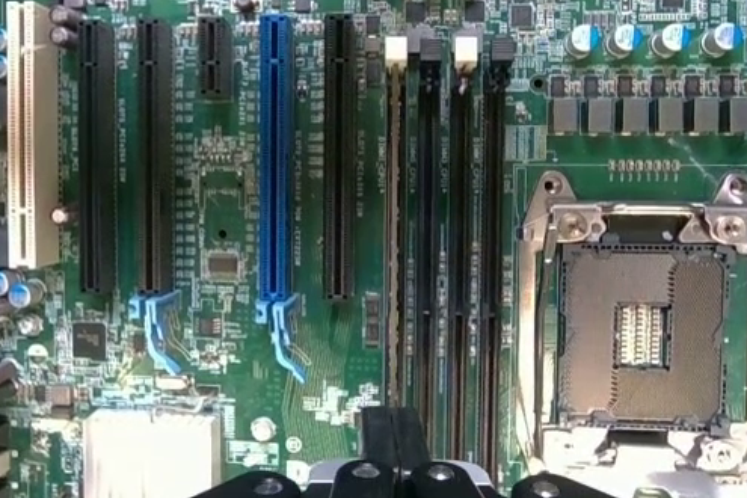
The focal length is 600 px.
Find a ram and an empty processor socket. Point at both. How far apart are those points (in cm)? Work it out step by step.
Ram: at (397, 227), depth: about 19.2 cm
Empty processor socket: at (640, 331), depth: about 18.7 cm
Difference in the image plane: about 8.4 cm
Depth difference = 19.2 - 18.7 = 0.5 cm
Straight-line distance = sqrt(difference in the image plane^2 + depth difference^2) = sqrt(8.4^2 + 0.5^2) = 8.4 cm
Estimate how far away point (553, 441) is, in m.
0.188
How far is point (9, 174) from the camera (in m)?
0.189
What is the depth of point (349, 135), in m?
0.190
